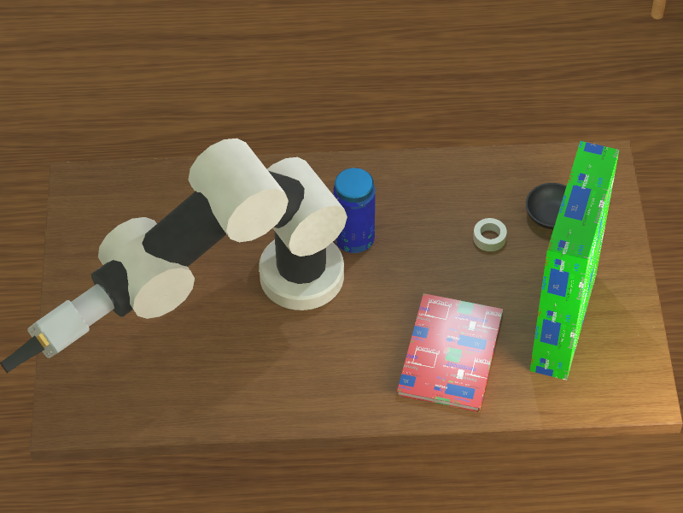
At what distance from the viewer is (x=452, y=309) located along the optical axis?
2.678 m

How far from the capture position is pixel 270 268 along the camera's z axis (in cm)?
269.9

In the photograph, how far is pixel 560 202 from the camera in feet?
9.218

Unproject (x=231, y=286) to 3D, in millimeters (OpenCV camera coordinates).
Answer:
(-170, 47, 2722)

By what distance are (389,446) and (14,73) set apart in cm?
126.3

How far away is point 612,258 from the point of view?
9.018 ft

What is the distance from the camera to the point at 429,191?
283.1 cm

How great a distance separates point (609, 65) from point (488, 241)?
1.275 m

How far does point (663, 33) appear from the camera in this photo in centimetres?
395.7

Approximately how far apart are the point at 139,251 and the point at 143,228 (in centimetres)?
4.4

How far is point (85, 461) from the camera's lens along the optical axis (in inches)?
130.35

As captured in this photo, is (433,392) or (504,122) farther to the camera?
(504,122)

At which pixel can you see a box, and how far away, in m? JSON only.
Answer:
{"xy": [573, 259], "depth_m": 2.381}

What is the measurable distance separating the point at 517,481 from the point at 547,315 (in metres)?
0.846

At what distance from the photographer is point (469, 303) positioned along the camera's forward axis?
8.808 ft

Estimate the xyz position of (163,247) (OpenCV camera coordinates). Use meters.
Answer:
(-0.252, -0.013, 2.485)

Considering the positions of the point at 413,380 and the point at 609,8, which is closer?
the point at 413,380
